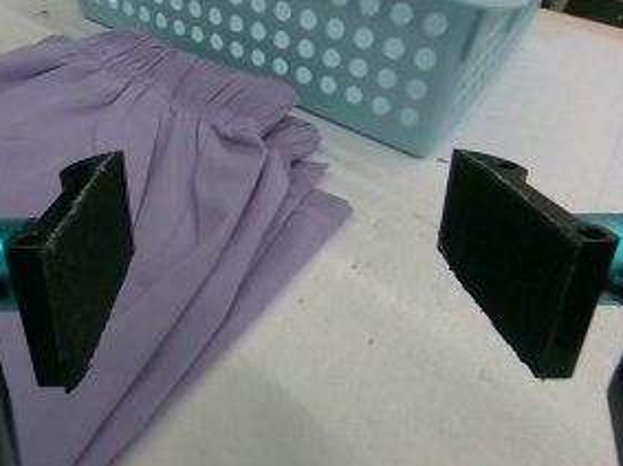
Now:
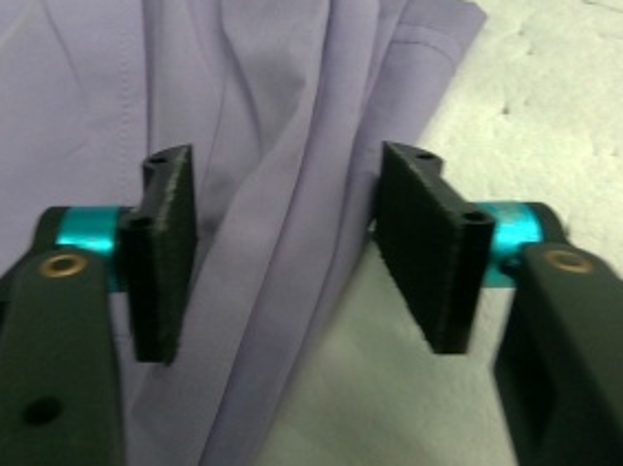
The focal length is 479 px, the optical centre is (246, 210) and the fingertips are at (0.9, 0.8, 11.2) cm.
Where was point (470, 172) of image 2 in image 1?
[322, 297]
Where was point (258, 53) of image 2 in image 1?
[209, 199]
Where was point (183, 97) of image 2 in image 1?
[158, 211]
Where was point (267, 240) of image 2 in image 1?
[181, 298]
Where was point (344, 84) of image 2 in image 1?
[254, 226]
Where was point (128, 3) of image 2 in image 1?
[143, 157]
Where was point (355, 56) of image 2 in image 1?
[264, 212]
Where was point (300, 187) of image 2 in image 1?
[212, 275]
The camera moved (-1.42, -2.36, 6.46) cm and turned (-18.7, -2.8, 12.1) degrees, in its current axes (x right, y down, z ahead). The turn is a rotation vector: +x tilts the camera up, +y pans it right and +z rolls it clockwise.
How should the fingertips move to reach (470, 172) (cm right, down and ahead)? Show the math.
Match in image 1: (322, 297)
Lens distortion: small
Corrected for the turn = (322, 297) rotated by (18.7, 2.8, -12.1) degrees = (346, 120)
Disparity in x = 346 − 470 = -124 px
Pixels from centre = 346 − 246 = 100 px
Depth = (focal length × move right − pixels from centre × move ahead) / disparity = (479 × (-1.42) − 100 × 6.46) / (-124) = (-680.18 − 646) / (-124) = -1326.18 / (-124) = 10.7 cm
Right of the camera = (x − centre x) × depth / focal length = (470 − 246) × 10.7 / 479 = 5.0 cm
Down from the camera = (y − centre y) × depth / focal length = (172 − 210) × 10.7 / 479 = -0.8 cm
Offset = (right, down, depth) − fingertips = (5.0, -0.8, 10.7) − (0.9, 0.8, 11.2) = (4.1, -1.6, -0.5) cm
Is that point where the fingertips would close? maybe
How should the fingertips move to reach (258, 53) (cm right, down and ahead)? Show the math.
Match in image 1: (209, 199)
Lens distortion: small
Corrected for the turn = (209, 199) rotated by (18.7, 2.8, -12.1) degrees = (212, 43)
Disparity in x = 212 − 258 = -46 px
Pixels from centre = 212 − 246 = -34 px
Depth = (focal length × move right − pixels from centre × move ahead) / disparity = (479 × (-1.42) − (-34) × 6.46) / (-46) = (-680.18 − (-219.64)) / (-46) = -460.54 / (-46) = 10.0 cm
Right of the camera = (x − centre x) × depth / focal length = (258 − 246) × 10.0 / 479 = 0.3 cm
Down from the camera = (y − centre y) × depth / focal length = (53 − 210) × 10.0 / 479 = -3.3 cm
Offset = (right, down, depth) − fingertips = (0.3, -3.3, 10.0) − (0.9, 0.8, 11.2) = (-0.6, -4.1, -1.2) cm
Is that point where the fingertips would close? no
